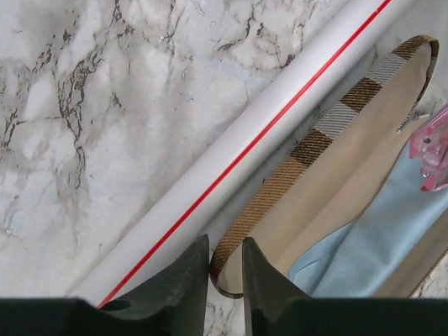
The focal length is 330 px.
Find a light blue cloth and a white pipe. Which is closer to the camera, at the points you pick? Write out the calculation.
Light blue cloth: pixel (347, 265), depth ≈ 18.0 cm
White pipe: pixel (158, 238), depth ≈ 15.0 cm
Comparison: 15.0 < 18.0
Closer: white pipe
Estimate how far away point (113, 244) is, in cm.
17.3
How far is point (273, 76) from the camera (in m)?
0.181
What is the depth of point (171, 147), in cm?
17.3
